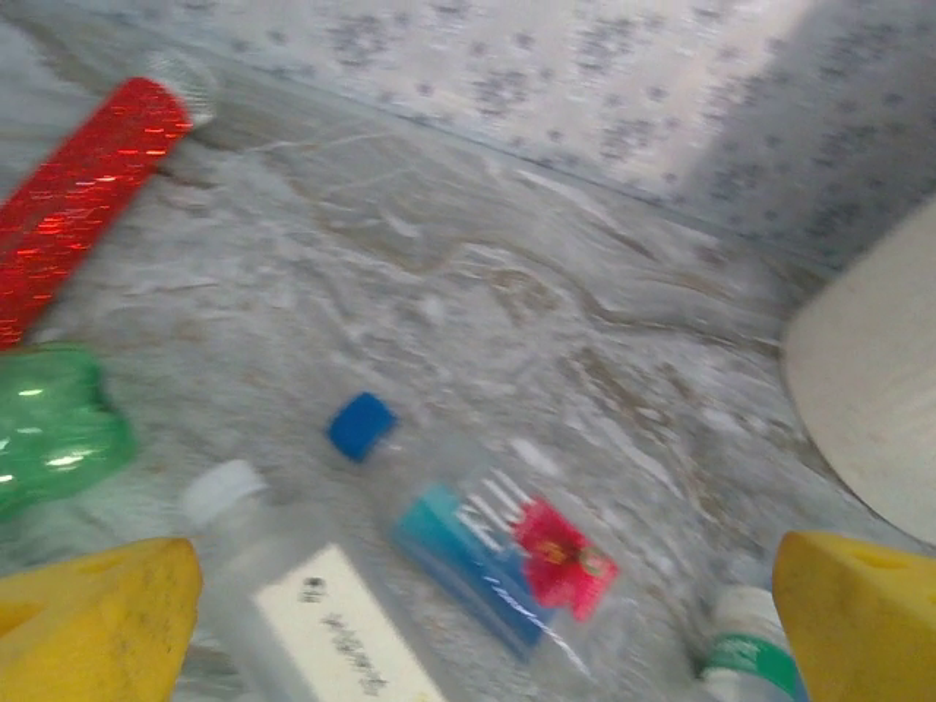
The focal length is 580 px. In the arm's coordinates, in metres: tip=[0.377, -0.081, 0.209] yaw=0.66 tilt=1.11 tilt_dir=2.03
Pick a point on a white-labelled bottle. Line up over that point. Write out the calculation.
White-labelled bottle: pixel (329, 622)
Going straight down, the gripper lands at: (342, 666)
Error right in the image ≈ -0.006 m
Error up in the image ≈ 0.014 m
Image right, in the arm's axes = (cos(yaw), sin(yaw)) = (cos(0.66), sin(0.66)) = (0.790, 0.613)
Image up, in the arm's axes = (-sin(yaw), cos(yaw)) = (-0.613, 0.790)
Move = error right · image right + error up · image up = -0.006 · (0.790, 0.613) + 0.014 · (-0.613, 0.790) = (-0.013, 0.007) m
Goal = tip + move = (0.377, -0.081) + (-0.013, 0.007) = (0.364, -0.074) m
Distance to move = √((-0.013)² + 0.007²) = 0.015 m
Lined up already (within 0.02 m)? 0.015 < 0.02, so yes
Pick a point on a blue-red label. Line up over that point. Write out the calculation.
Blue-red label: pixel (497, 549)
Going straight down, the gripper lands at: (342, 666)
Error right in the image ≈ 0.061 m
Error up in the image ≈ 0.048 m
Image right, in the arm's axes = (cos(yaw), sin(yaw)) = (cos(0.66), sin(0.66)) = (0.790, 0.613)
Image up, in the arm's axes = (-sin(yaw), cos(yaw)) = (-0.613, 0.790)
Move = error right · image right + error up · image up = 0.061 · (0.790, 0.613) + 0.048 · (-0.613, 0.790) = (0.019, 0.075) m
Goal = tip + move = (0.377, -0.081) + (0.019, 0.075) = (0.396, -0.006) m
Distance to move = √(0.019² + 0.075²) = 0.077 m
Lined up already (within 0.02 m)? 0.077 ≥ 0.02, so no
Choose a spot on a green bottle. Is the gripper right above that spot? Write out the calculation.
Green bottle: pixel (51, 424)
Going straight down, the gripper lands at: (342, 666)
Error right in the image ≈ -0.115 m
Error up in the image ≈ 0.074 m
Image right, in the arm's axes = (cos(yaw), sin(yaw)) = (cos(0.66), sin(0.66)) = (0.790, 0.613)
Image up, in the arm's axes = (-sin(yaw), cos(yaw)) = (-0.613, 0.790)
Move = error right · image right + error up · image up = -0.115 · (0.790, 0.613) + 0.074 · (-0.613, 0.790) = (-0.136, -0.012) m
Goal = tip + move = (0.377, -0.081) + (-0.136, -0.012) = (0.241, -0.093) m
Distance to move = √((-0.136)² + (-0.012)²) = 0.137 m
Lined up (within 0.02 m)? 0.137 ≥ 0.02, so no
